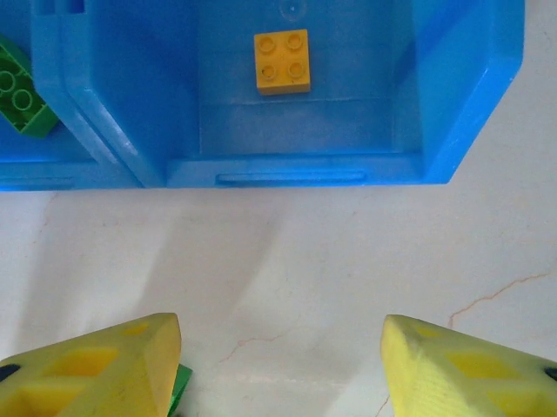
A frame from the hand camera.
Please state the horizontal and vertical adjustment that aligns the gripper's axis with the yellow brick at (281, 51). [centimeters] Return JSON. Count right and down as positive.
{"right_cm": 0.0, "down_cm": -6.5}
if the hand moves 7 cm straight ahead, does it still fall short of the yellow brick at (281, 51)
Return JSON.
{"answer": true}
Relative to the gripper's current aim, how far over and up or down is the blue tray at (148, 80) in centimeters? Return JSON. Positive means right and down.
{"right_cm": -6.2, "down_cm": -5.5}
